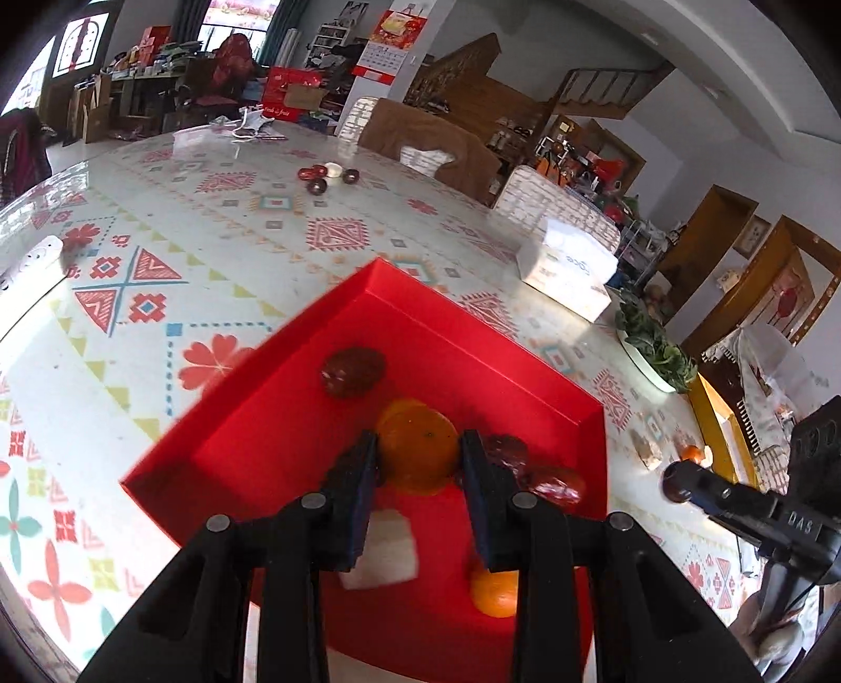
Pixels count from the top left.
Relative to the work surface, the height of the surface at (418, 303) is 0.020m.
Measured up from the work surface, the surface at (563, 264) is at 0.056m.
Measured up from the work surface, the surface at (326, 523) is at 0.079m.
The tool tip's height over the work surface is 0.055m.
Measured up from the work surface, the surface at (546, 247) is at 0.059m.
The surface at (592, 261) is 0.078m above the work surface.
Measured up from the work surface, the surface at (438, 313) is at 0.021m.
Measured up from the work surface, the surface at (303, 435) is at 0.000m.
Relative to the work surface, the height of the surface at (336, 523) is 0.081m.
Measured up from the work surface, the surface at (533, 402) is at 0.000m.
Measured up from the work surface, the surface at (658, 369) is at 0.024m.
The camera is 0.164m above the work surface.
